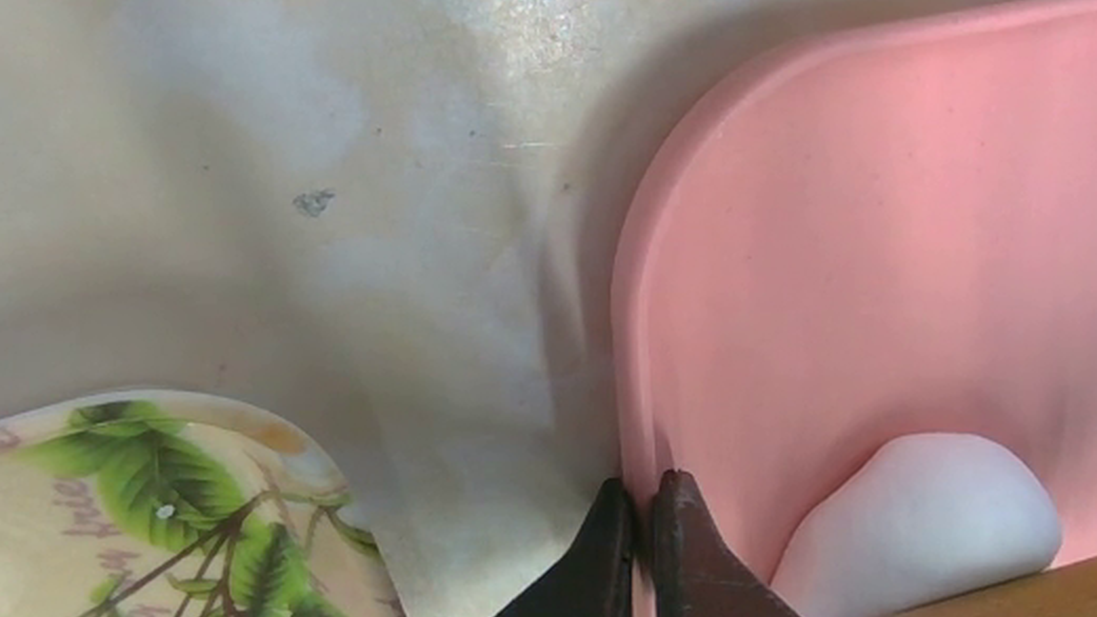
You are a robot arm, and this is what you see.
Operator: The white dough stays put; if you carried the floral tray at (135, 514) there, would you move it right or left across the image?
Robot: right
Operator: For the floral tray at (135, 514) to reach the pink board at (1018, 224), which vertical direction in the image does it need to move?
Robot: up
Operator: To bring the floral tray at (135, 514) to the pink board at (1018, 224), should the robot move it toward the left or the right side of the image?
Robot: right
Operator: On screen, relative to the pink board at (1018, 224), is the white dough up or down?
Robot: down
